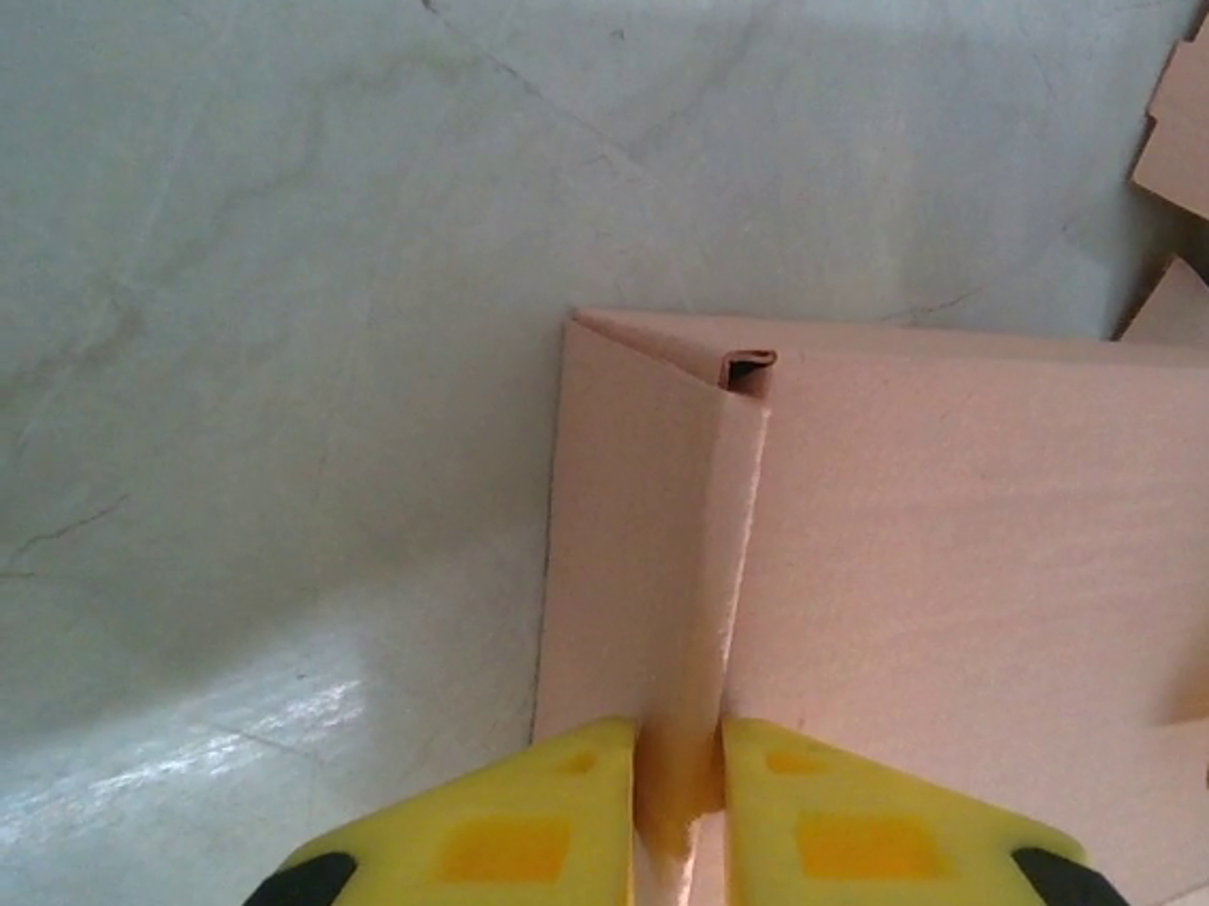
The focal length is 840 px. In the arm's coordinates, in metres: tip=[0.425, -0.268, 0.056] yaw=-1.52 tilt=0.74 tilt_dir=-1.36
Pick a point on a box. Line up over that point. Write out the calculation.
Box: at (994, 563)
Spot straight below the gripper: (580, 690)
Error right in the picture: about 0.040 m
Error up in the picture: about 0.016 m
Picture right, in the arm's axes = (cos(yaw), sin(yaw)) = (cos(-1.52), sin(-1.52)) = (0.051, -0.999)
Picture up, in the arm's axes = (-sin(yaw), cos(yaw)) = (0.999, 0.051)
Move = error right * picture right + error up * picture up = 0.040 * (0.051, -0.999) + 0.016 * (0.999, 0.051) = (0.018, -0.039) m
Target = tip + move = (0.425, -0.268) + (0.018, -0.039) = (0.443, -0.307) m
Distance to move = sqrt(0.018^2 + (-0.039)^2) = 0.043 m
Lined up before the move (within 0.02 m)? 0.043 >= 0.02, so no
